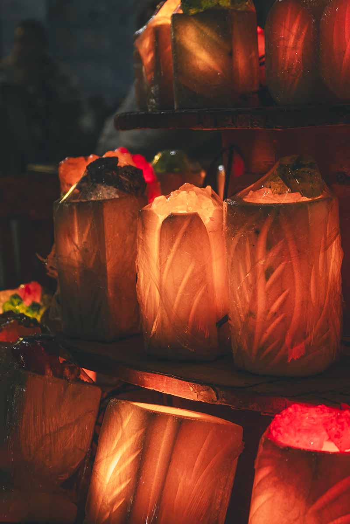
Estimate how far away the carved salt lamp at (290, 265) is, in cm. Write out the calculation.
Endpoints: (286, 157), (286, 375)
True span ~ 25.7 cm
Span in pixels = 375 - 157 = 218 px
Focal length ~ 1320 px
Distance from the camera = focal length * true span / span in pixels = 1320 * 25.7 / 218 = 155.6 cm
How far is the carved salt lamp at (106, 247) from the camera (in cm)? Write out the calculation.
Endpoints: (104, 156), (92, 340)
True span ~ 24.2 cm
Span in pixels = sqrt((104 - 92)**2 + (340 - 156)**2) = 184 px
Distance from the camera = focal length * true span / span in pixels = 1320 * 24.2 / 184 = 173.6 cm
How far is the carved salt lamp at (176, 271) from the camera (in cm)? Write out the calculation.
Endpoints: (185, 183), (191, 359)
True span ~ 21.8 cm
Span in pixels = sqrt((191 - 185)**2 + (359 - 183)**2) = 176 px
Distance from the camera = focal length * true span / span in pixels = 1320 * 21.8 / 176 = 163.5 cm
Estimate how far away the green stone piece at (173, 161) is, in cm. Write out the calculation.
Endpoints: (151, 162), (190, 162)
True span ~ 6.1 cm
Span in pixels = 190 - 151 = 39 px
Distance from the camera = focal length * true span / span in pixels = 1320 * 6.1 / 39 = 206.5 cm
